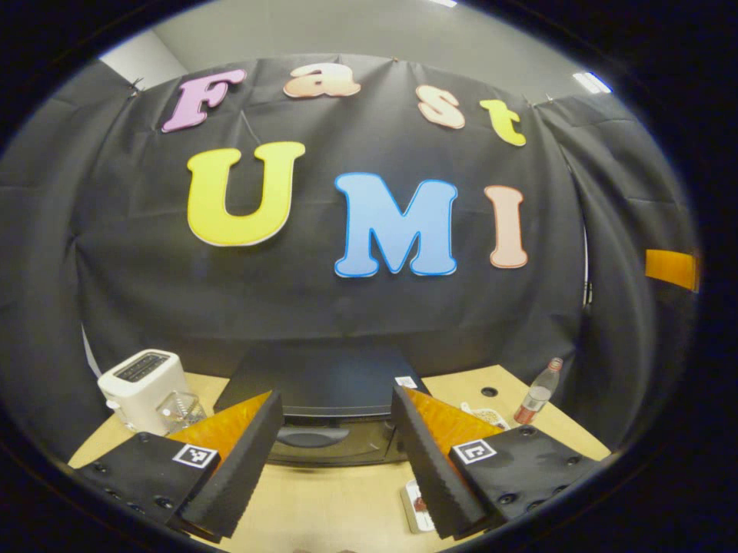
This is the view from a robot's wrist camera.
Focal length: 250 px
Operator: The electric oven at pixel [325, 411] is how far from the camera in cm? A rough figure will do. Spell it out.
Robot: Thirty centimetres
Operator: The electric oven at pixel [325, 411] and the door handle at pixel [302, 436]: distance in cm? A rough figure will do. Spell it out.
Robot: Six centimetres
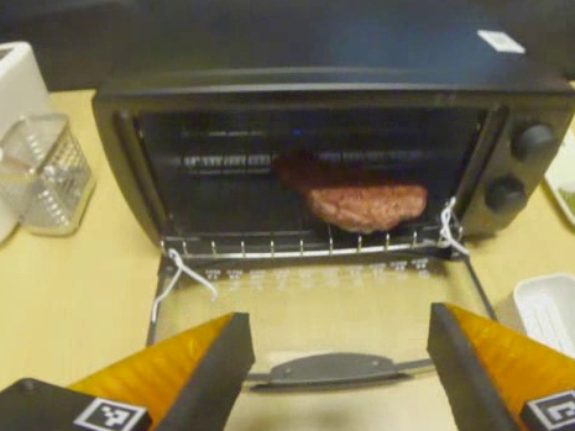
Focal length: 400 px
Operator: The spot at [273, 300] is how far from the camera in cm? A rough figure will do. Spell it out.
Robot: Thirty-three centimetres
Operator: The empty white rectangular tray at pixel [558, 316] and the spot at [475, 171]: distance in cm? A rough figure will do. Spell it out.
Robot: Eighteen centimetres
